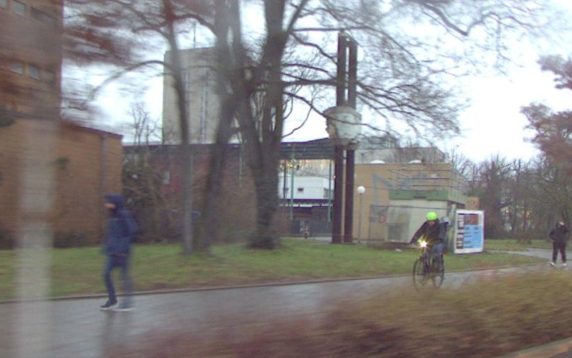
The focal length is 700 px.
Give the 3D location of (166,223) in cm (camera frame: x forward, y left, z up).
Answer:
(2966, 517, -184)

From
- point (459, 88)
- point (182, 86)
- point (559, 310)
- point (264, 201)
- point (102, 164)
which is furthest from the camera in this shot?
point (102, 164)

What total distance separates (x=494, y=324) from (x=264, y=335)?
11.3 ft

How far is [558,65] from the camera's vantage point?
14.3m

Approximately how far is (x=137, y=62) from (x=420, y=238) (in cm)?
1196

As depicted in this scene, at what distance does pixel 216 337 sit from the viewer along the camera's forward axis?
6816 millimetres

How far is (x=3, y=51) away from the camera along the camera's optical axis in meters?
4.58

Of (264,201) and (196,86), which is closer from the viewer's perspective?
(196,86)

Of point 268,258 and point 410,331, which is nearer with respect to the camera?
point 410,331

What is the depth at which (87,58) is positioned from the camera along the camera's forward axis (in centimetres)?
460

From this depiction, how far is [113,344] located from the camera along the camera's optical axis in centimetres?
773

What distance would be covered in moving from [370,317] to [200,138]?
997 inches

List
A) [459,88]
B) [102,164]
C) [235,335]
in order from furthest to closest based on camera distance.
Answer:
[102,164] > [459,88] > [235,335]

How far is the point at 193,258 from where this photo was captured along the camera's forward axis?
1741cm

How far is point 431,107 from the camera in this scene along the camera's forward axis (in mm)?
21613

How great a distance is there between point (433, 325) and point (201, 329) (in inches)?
110

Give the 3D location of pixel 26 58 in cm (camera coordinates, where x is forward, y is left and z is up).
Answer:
(507, 193, 86)

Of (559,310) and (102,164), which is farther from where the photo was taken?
(102,164)

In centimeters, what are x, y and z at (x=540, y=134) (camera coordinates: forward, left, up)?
(1405, -485, 79)

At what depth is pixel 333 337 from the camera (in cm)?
794

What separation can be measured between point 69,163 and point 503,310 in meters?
22.0

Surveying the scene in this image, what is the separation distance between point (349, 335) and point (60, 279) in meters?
6.80

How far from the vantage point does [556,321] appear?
979 cm
